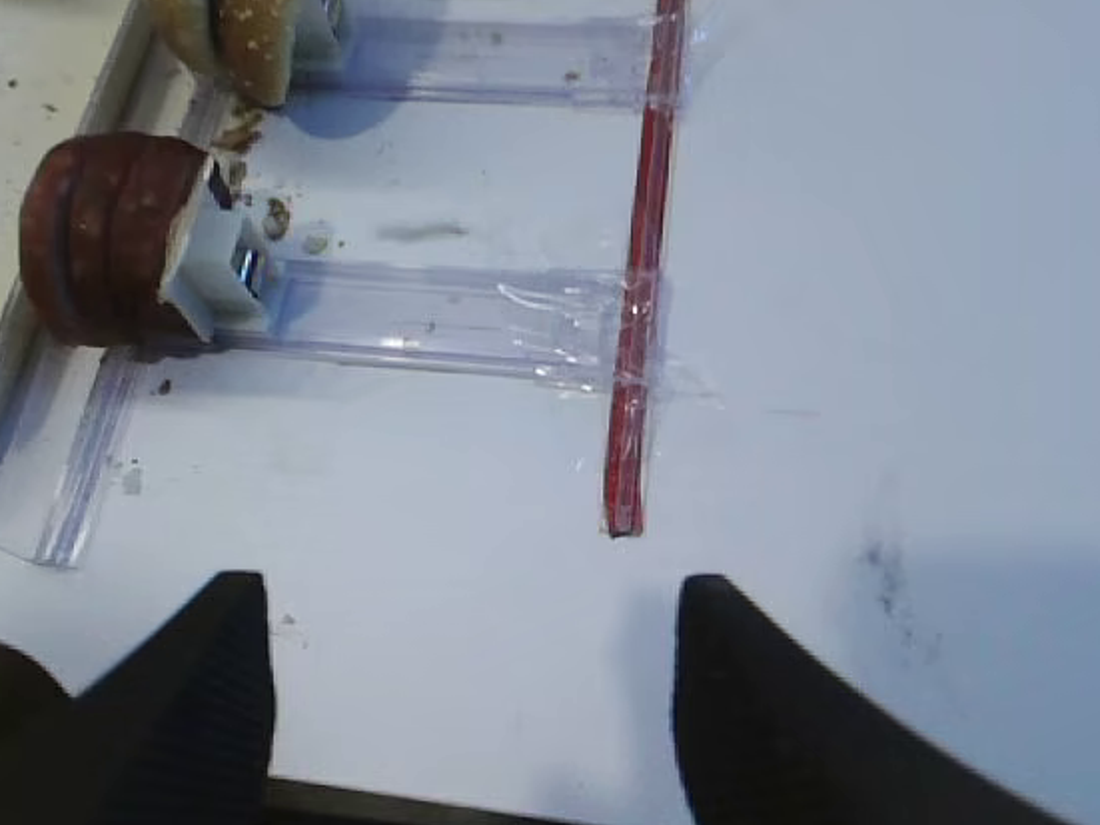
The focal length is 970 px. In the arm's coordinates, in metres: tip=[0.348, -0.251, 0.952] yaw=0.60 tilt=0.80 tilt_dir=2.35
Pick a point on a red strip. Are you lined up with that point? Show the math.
Red strip: at (625, 440)
Going straight down, the gripper lands at: (570, 731)
Offset right in the picture ≈ 0.018 m
Offset up in the picture ≈ 0.081 m
Picture right, in the arm's axes = (cos(yaw), sin(yaw)) = (cos(0.60), sin(0.60)) = (0.825, 0.565)
Picture up, in the arm's axes = (-sin(yaw), cos(yaw)) = (-0.565, 0.825)
Move = offset right × picture right + offset up × picture up = 0.018 × (0.825, 0.565) + 0.081 × (-0.565, 0.825) = (-0.031, 0.077) m
Target = tip + move = (0.348, -0.251) + (-0.031, 0.077) = (0.317, -0.174) m
Length of the move = √((-0.031)² + 0.077²) = 0.083 m
Lined up (within 0.02 m)? 0.083 ≥ 0.02, so no
